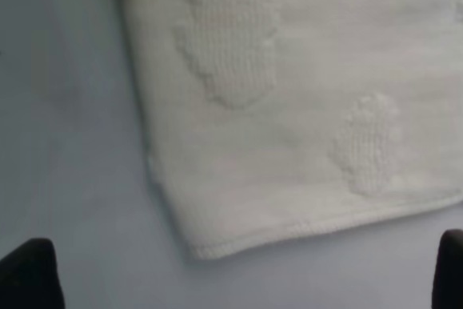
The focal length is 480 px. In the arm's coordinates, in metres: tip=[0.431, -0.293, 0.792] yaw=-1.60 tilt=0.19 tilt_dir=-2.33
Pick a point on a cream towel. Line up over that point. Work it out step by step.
Cream towel: pixel (311, 59)
Going straight down, the gripper lands at: (228, 146)
Offset right in the picture: about 0.028 m
Offset up in the picture: about 0.027 m
Picture right, in the arm's axes = (cos(yaw), sin(yaw)) = (cos(-1.60), sin(-1.60)) = (-0.029, -1.000)
Picture up, in the arm's axes = (-sin(yaw), cos(yaw)) = (1.000, -0.029)
Move = offset right * picture right + offset up * picture up = 0.028 * (-0.029, -1.000) + 0.027 * (1.000, -0.029) = (0.026, -0.029) m
New position = tip + move = (0.431, -0.293) + (0.026, -0.029) = (0.457, -0.322) m
Length of the move = sqrt(0.026^2 + (-0.029)^2) = 0.039 m
Lined up before the move (within 0.02 m)? 0.039 >= 0.02, so no
